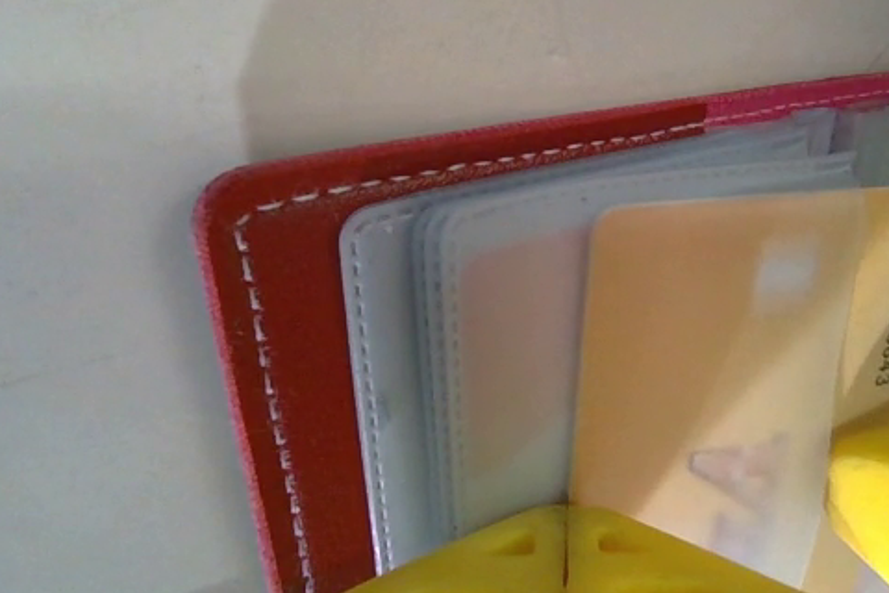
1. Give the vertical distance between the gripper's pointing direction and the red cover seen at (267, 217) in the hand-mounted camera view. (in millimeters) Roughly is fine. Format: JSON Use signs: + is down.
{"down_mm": -49}
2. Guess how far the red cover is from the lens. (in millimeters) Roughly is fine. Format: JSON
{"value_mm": 64}
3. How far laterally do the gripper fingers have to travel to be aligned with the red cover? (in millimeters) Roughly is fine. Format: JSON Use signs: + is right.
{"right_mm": -27}
